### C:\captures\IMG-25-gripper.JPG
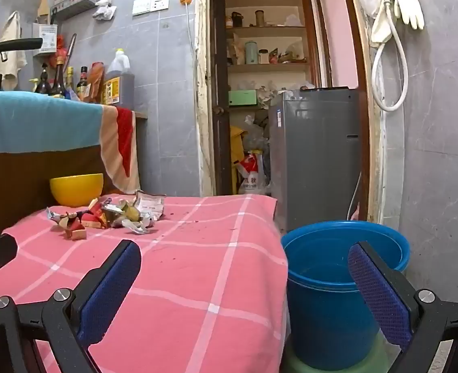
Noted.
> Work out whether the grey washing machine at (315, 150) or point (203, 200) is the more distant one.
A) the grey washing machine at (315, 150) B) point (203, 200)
A
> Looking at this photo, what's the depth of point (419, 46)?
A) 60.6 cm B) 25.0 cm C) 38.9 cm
A
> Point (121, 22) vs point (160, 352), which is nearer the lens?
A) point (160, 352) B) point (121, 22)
A
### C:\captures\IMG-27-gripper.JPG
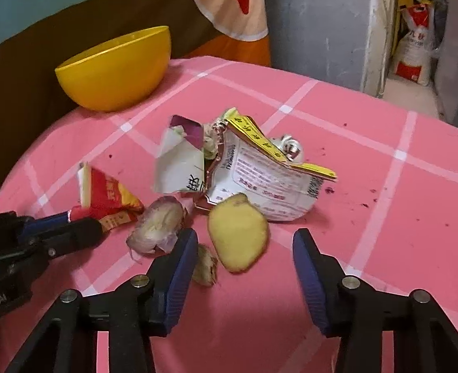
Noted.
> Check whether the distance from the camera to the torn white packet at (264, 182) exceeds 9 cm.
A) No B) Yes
B
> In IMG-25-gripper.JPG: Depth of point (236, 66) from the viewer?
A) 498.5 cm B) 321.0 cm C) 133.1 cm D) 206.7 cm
D
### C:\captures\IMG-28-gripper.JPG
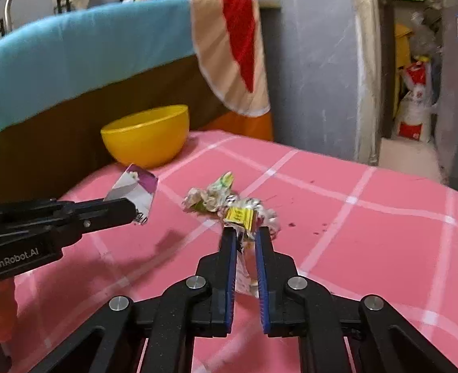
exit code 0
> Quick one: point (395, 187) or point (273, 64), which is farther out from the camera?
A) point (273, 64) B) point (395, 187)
A
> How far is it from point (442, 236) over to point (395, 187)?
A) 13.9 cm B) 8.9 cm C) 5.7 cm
B
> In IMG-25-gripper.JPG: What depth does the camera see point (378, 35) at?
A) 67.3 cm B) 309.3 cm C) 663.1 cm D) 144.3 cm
A
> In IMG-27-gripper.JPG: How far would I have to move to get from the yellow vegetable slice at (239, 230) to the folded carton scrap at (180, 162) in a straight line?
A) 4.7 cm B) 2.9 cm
A
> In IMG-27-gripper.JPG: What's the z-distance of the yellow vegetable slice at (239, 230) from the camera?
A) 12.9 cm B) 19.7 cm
A
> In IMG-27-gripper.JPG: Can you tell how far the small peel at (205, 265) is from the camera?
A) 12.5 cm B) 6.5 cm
A
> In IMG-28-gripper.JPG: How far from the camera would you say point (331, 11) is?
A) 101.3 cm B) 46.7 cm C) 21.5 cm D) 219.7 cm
B
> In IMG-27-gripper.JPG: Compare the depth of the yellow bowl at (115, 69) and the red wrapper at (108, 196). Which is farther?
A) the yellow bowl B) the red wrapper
A
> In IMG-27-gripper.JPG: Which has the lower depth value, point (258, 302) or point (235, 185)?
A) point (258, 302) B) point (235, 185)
A
